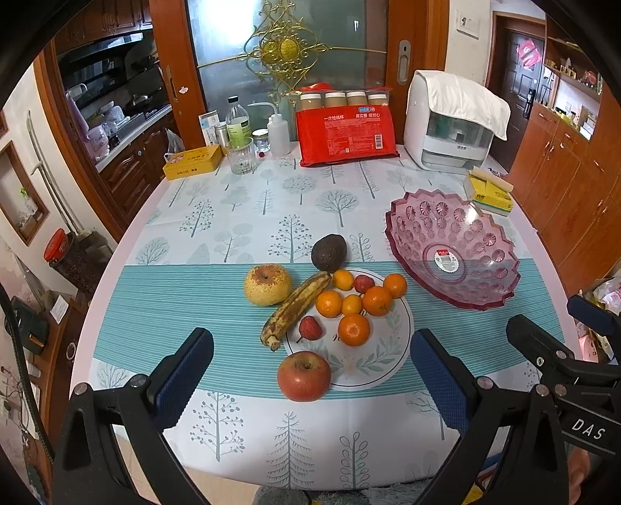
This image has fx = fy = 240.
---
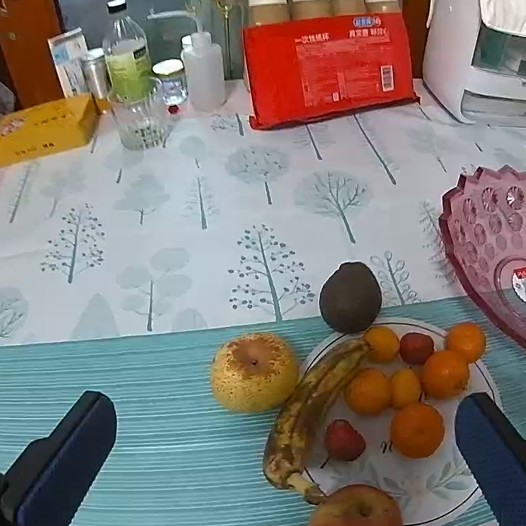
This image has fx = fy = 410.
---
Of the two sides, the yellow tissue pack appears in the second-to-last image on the right.
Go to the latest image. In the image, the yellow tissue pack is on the left.
